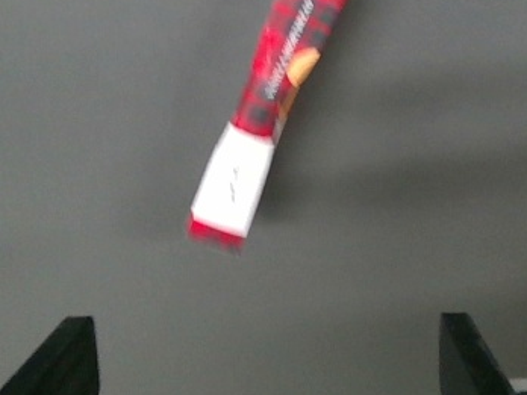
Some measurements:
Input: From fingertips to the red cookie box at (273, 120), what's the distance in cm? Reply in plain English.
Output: Distance from the claw tips to the red cookie box is estimated at 24.0 cm.
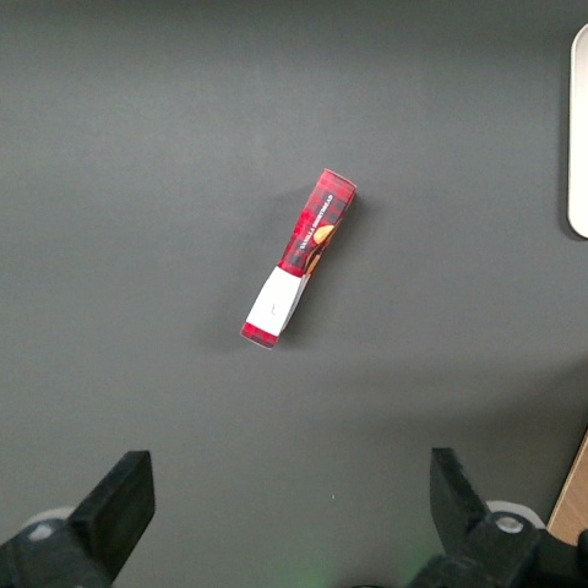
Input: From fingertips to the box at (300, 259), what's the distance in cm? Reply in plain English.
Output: Distance from the claw tips to the box is estimated at 37.6 cm.
